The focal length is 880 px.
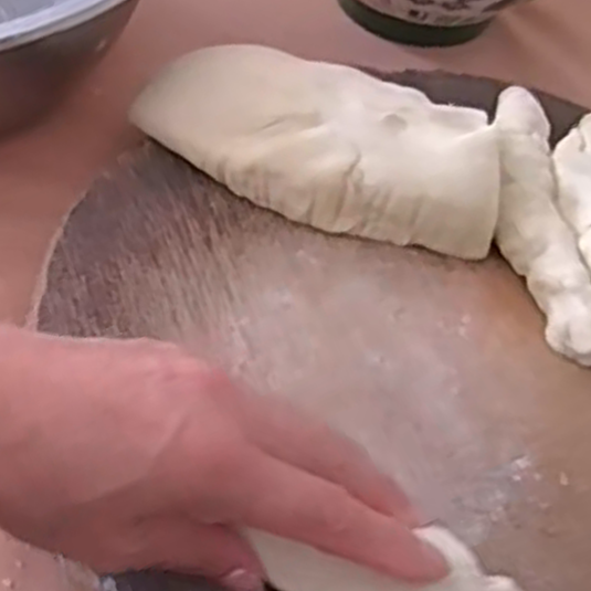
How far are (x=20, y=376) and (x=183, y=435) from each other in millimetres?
47

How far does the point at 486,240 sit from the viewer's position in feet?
1.249

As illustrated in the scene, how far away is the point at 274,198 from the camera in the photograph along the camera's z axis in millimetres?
383

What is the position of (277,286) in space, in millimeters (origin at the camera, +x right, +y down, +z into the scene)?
(-8, -4, 362)

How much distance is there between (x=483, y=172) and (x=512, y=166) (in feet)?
0.089

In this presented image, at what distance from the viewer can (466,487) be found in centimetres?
32.0

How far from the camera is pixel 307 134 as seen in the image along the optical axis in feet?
1.253

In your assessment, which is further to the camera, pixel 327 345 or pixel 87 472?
pixel 327 345

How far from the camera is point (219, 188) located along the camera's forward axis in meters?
0.395

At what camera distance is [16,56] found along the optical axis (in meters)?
0.400

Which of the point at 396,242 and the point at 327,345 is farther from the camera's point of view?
the point at 396,242

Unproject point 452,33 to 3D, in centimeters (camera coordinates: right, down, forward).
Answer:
(9.5, -16.3, 56.7)

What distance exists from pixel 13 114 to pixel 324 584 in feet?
0.921

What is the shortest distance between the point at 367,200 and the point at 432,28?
23.1 centimetres

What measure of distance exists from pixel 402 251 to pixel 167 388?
17.2 centimetres

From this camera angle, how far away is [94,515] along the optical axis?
0.747 feet

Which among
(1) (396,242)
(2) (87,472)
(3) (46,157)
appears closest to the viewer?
(2) (87,472)

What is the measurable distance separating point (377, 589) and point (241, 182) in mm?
186

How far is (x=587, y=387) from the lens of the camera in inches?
14.13

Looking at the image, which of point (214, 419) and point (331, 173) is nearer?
point (214, 419)

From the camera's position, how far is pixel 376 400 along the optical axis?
0.335 meters

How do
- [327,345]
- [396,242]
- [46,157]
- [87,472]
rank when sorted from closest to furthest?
[87,472] < [327,345] < [396,242] < [46,157]

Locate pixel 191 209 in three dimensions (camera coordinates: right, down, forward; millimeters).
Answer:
(-46, -38, 382)
